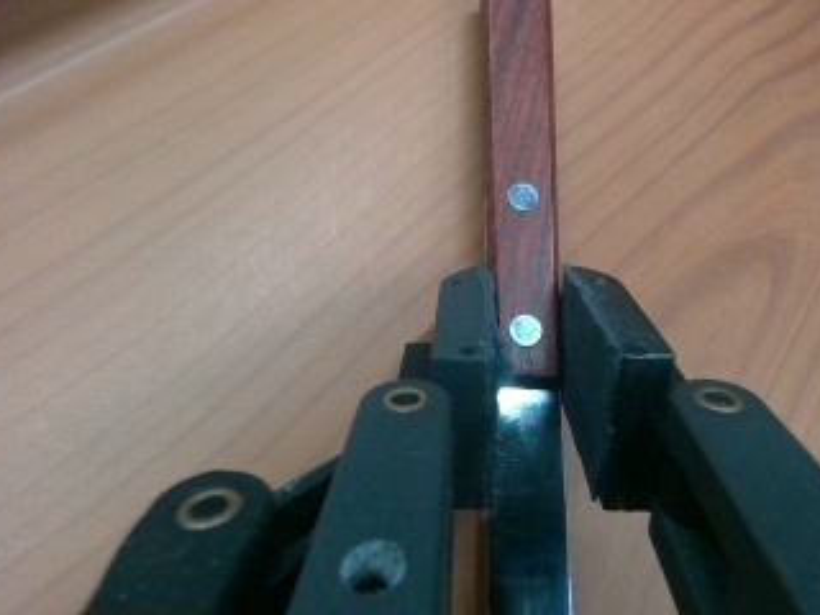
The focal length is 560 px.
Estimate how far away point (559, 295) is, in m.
0.096
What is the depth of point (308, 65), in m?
0.119
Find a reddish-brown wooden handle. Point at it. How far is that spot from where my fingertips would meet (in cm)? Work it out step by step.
Where the fingertips would meet: at (518, 317), depth ~ 11.2 cm
Reddish-brown wooden handle: at (516, 237), depth ~ 9.7 cm
Forward = object depth - fingertip depth = 9.7 - 11.2 = -1.5 cm
Right of the fingertips ~ -0.2 cm
Down from the fingertips ~ -1.4 cm
Straight-line distance = sqrt(forward**2 + right**2 + down**2) = sqrt((-1.5)**2 + (-0.2)**2 + (-1.4)**2) = 2.1 cm
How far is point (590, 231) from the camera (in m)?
0.131
